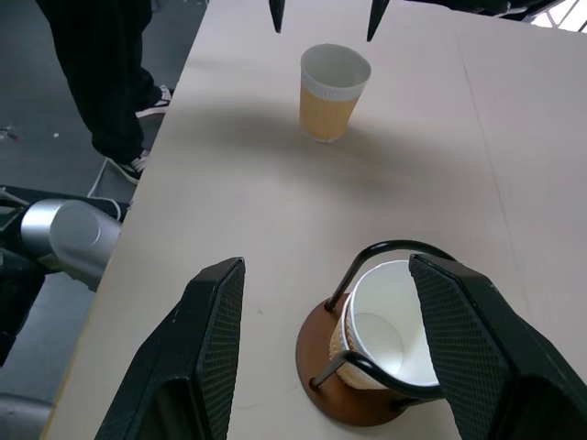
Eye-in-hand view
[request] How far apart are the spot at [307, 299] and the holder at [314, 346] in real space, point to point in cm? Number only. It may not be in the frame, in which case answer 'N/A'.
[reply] 4.6
